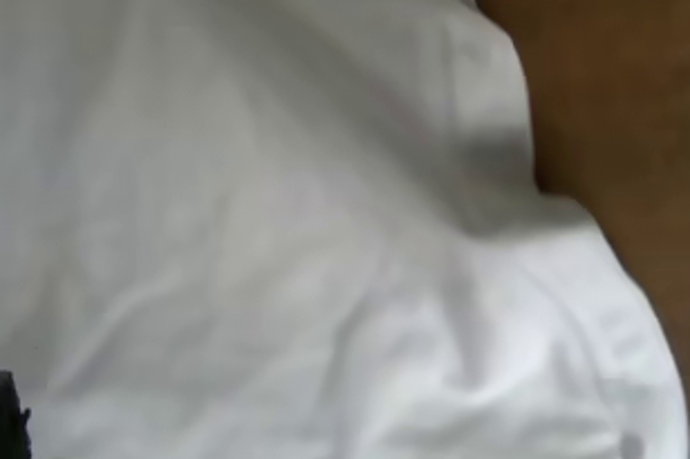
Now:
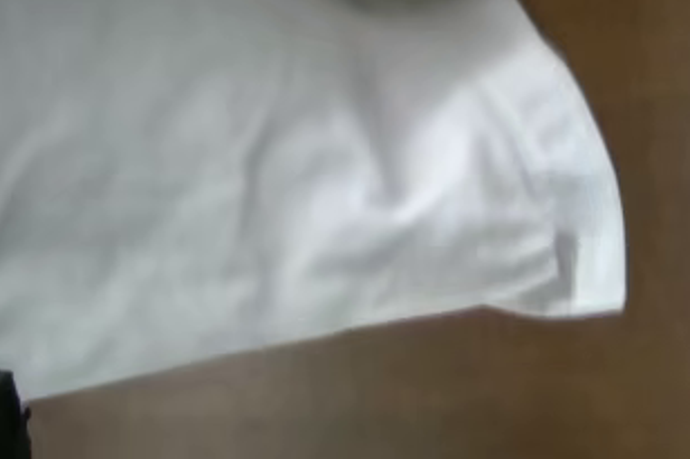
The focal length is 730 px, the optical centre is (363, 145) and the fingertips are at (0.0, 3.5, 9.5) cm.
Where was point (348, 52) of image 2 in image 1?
[442, 254]
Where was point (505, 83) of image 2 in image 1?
[585, 298]
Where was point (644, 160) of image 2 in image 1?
out of view
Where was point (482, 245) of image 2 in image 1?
[551, 436]
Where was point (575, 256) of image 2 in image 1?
[640, 458]
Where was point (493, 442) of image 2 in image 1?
out of view
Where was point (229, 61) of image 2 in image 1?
[330, 249]
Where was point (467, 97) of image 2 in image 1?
[548, 304]
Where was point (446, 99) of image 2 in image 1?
[529, 304]
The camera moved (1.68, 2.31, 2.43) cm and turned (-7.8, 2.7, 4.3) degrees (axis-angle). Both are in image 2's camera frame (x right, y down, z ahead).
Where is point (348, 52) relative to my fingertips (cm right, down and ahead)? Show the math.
Match in image 1: (442, 254)
Lens distortion: small
With the camera's turn undone = (442, 254) rotated by (7.8, -2.7, -4.3) degrees = (411, 149)
Parallax in y = 149 - 52 = 97 px
Pixels from centre = 149 - 145 = 4 px
Depth = (focal length × move down - pixels from centre × move ahead) / parallax = (730 × 2.31 - 4 × 2.43) / 97 = (1686.3 - 9.72) / 97 = 1676.58 / 97 = 17.3 cm
Right of the camera = (x - centre x) × depth / focal length = (348 - 363) × 17.3 / 730 = -0.4 cm
Down from the camera = (y - centre y) × depth / focal length = (52 - 145) × 17.3 / 730 = -2.2 cm
From the fingertips = (right, down, depth) - fingertips = (-0.4, -2.2, 17.3) - (0.0, 3.5, 9.5) = (-0.4, -5.7, 7.8) cm
If I closed now, would that point be between the fingertips? no
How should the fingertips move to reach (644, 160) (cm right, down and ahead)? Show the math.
Match in image 1: out of view, so can't triangulate
Depth ≈ 17.0 cm
Right of the camera = (x - centre x) × depth / focal length = (644 - 363) × 17.0 / 730 = 6.5 cm
Down from the camera = (y - centre y) × depth / focal length = (160 - 145) × 17.0 / 730 = 0.3 cm
From the fingertips = (right, down, depth) - fingertips = (6.5, 0.3, 17.0) - (0.0, 3.5, 9.5) = (6.5, -3.2, 7.5) cm
If I closed now, would that point be between the fingertips? no
